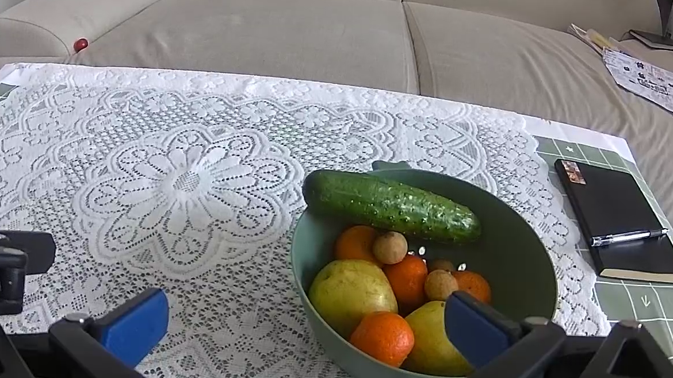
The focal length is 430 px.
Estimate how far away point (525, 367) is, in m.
0.068
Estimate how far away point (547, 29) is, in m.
1.078
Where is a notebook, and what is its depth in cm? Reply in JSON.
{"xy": [612, 218], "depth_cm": 43.0}
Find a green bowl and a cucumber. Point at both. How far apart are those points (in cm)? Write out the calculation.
Green bowl: pixel (515, 257), depth ≈ 32.4 cm
Cucumber: pixel (392, 206), depth ≈ 31.7 cm
Difference in the image plane ≈ 11.6 cm
Depth difference = 32.4 - 31.7 = 0.7 cm
Straight-line distance = √(difference in the image plane² + depth difference²) = √(11.6² + 0.7²) = 11.6 cm
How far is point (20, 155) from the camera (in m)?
0.492
